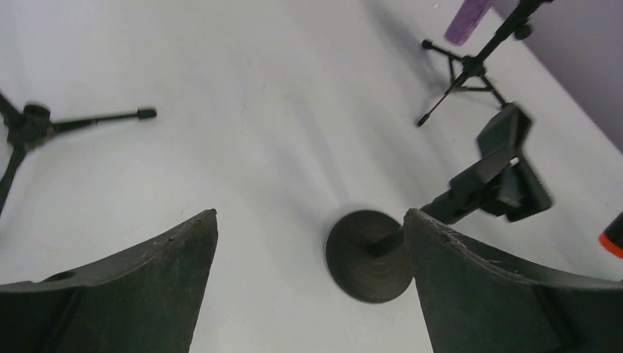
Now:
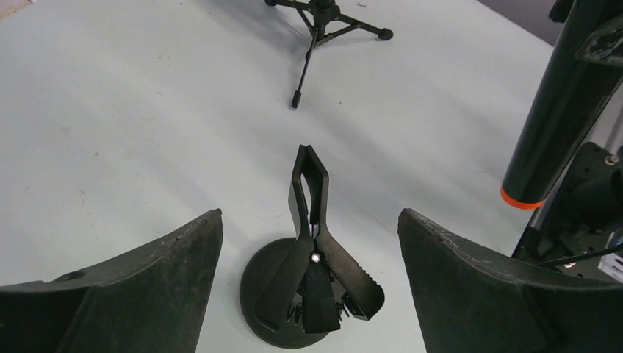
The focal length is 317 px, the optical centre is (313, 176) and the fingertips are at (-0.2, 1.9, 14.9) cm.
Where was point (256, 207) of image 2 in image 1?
[363, 180]
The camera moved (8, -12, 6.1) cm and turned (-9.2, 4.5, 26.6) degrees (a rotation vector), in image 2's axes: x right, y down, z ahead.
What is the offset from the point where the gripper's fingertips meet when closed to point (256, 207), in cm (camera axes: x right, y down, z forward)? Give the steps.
Match in image 1: (363, 180)
Lens distortion: small
With the camera's turn undone = (363, 180) rotated by (9.2, -4.5, -26.6) degrees = (324, 113)
Shift in y = 113 - 207 = -94 px
Pixels from centre = 113 - 176 = -63 px
Depth = (focal length × move down - pixels from centre × move ahead) / shift = (317 × (-12) - (-63) × 6.1) / (-94) = (-3804 - (-384.3)) / (-94) = -3419.7 / (-94) = 36.4 cm
Right of the camera = (x - centre x) × depth / focal length = (256 - 313) × 36.4 / 317 = -6.5 cm
Down from the camera = (y - centre y) × depth / focal length = (207 - 176) × 36.4 / 317 = 3.6 cm
From the fingertips = (right, down, depth) - fingertips = (-6.5, 3.6, 36.4) - (-0.2, 1.9, 14.9) = (-6.3, 1.7, 21.5) cm
Would the fingertips close on that exact spot? no
